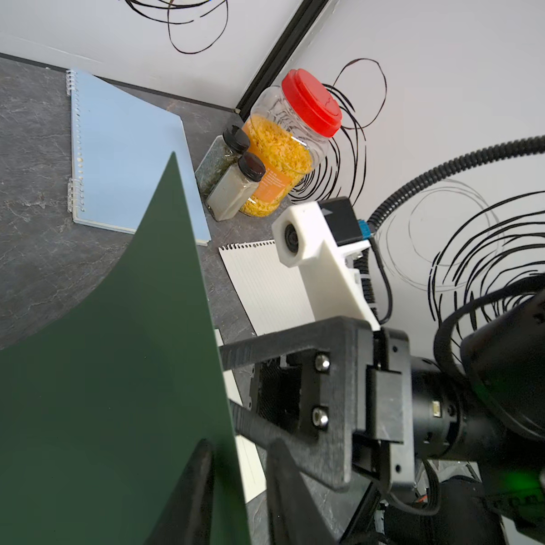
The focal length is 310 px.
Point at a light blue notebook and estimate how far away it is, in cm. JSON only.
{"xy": [128, 135], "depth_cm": 46.8}
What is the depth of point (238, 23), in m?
0.594
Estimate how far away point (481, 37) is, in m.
0.479
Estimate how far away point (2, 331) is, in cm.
26.7
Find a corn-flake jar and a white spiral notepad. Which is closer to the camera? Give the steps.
Corn-flake jar: pixel (291, 126), depth ≈ 45.0 cm
White spiral notepad: pixel (270, 288), depth ≈ 50.8 cm
Compare the depths: 45.0 < 50.8
Answer: corn-flake jar
